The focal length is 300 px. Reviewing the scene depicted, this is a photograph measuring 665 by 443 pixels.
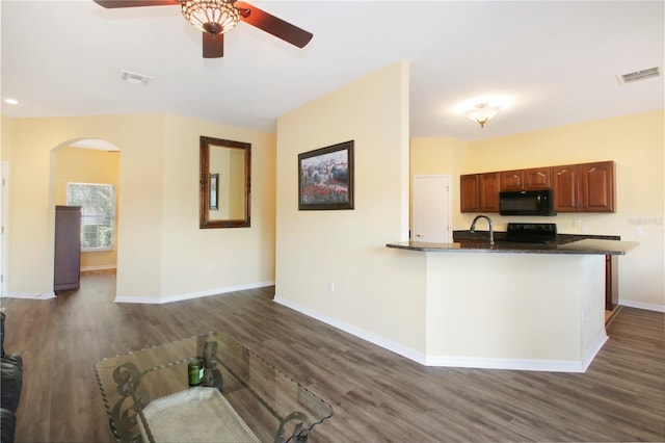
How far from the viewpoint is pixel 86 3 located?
2119 millimetres

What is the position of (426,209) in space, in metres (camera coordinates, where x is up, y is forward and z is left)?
(0.23, 5.77, -1.78)

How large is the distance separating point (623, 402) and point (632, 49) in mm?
2822

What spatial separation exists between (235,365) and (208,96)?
3081mm

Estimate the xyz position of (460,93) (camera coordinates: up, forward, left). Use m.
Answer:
(1.52, 3.60, -1.52)

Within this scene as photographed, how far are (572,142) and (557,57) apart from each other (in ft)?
8.36

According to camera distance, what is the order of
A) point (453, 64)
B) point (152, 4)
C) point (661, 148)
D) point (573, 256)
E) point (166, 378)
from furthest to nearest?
point (661, 148), point (453, 64), point (573, 256), point (166, 378), point (152, 4)

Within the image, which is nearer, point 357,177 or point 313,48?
point 313,48

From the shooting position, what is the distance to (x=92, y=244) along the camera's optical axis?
6.77 m

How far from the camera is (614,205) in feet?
14.0

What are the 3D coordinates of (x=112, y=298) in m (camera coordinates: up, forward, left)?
(-1.14, 4.49, 3.24)

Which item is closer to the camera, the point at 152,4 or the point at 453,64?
the point at 152,4

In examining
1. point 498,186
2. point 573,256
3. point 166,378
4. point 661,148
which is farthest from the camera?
point 498,186

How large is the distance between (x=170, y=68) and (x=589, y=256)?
14.0 ft

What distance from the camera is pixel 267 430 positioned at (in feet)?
5.77

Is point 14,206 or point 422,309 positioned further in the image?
point 14,206

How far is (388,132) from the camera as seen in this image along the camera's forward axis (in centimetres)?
294

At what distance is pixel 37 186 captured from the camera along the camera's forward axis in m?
4.53

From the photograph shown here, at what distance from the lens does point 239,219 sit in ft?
16.9

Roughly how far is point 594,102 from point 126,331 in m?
6.15

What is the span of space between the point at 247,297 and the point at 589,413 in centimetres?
397

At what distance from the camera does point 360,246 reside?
326 cm

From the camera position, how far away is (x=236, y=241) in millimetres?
5094
